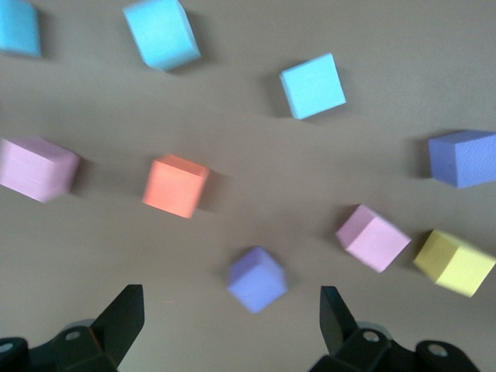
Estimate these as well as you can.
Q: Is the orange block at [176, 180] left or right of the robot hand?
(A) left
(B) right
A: (A) left
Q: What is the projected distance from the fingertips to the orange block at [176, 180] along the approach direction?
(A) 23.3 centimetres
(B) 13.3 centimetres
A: (A) 23.3 centimetres
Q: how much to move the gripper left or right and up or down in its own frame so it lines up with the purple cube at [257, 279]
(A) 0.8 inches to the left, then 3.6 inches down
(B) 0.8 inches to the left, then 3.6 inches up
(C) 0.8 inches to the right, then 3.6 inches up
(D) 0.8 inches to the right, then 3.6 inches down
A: (D) 0.8 inches to the right, then 3.6 inches down
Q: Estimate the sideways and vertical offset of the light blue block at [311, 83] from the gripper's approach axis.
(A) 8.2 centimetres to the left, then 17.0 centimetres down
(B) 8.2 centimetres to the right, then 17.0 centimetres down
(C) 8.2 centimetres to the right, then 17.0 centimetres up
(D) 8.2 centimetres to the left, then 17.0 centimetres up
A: (C) 8.2 centimetres to the right, then 17.0 centimetres up
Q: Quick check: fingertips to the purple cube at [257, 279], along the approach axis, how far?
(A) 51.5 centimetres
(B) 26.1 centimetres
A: (B) 26.1 centimetres
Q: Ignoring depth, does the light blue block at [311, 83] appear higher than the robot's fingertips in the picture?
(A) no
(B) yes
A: (B) yes
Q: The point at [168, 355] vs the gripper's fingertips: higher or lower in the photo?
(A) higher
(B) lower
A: (B) lower
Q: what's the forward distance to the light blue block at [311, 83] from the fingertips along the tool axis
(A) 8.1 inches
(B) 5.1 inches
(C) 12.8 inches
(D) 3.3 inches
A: (A) 8.1 inches
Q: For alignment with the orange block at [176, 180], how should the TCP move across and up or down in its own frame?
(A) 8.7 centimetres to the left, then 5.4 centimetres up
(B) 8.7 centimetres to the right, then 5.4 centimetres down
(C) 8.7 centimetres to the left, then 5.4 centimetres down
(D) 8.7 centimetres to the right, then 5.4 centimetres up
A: (A) 8.7 centimetres to the left, then 5.4 centimetres up
